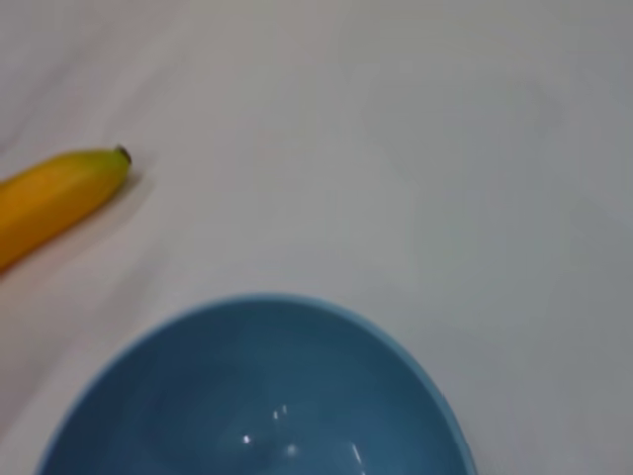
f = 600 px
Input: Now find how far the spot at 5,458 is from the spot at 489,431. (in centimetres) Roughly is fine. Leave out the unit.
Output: 21
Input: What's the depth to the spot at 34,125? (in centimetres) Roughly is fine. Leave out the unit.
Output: 38
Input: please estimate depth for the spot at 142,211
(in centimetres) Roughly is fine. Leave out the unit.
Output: 33
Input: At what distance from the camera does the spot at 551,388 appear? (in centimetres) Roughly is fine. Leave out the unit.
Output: 24
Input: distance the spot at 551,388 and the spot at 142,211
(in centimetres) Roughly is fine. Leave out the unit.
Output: 22
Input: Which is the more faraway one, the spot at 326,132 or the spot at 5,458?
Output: spot at 326,132
